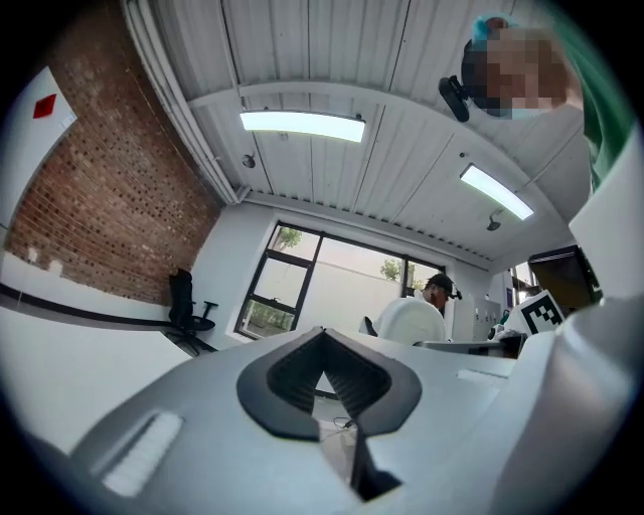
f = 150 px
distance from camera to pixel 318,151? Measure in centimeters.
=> 164.0cm.
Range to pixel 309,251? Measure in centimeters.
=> 270.3cm.
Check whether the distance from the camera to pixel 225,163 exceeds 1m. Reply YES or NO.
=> YES.
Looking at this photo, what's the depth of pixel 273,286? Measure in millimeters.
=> 2486mm.
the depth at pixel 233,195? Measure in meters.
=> 2.277m.
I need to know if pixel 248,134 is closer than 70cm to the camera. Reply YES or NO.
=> NO.
